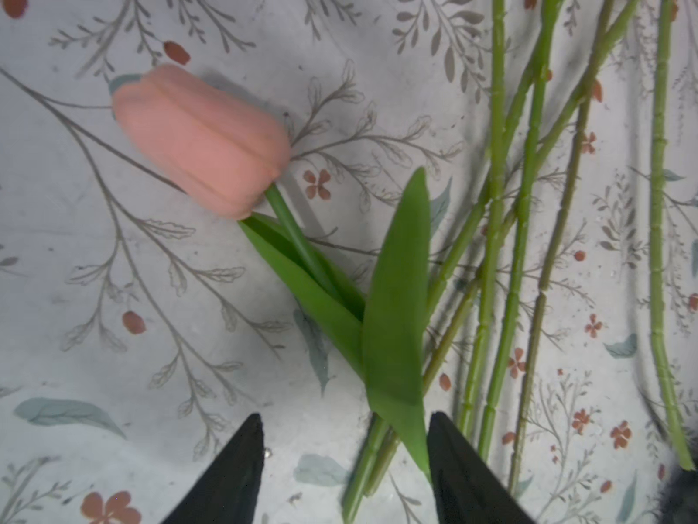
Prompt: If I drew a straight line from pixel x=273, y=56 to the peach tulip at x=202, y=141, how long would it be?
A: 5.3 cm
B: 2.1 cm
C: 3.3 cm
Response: A

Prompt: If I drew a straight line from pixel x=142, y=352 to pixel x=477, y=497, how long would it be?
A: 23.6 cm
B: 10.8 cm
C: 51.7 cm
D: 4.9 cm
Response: B

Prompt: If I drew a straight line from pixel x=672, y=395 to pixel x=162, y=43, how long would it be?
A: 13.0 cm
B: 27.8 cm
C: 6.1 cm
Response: B

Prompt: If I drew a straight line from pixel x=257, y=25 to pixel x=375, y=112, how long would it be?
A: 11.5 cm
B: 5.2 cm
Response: B

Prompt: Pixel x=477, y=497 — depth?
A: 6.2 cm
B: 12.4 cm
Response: A

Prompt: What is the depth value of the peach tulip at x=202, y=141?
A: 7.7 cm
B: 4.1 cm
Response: A

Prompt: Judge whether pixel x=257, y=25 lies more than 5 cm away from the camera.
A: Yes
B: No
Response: A

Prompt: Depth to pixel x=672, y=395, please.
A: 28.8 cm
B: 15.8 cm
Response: B

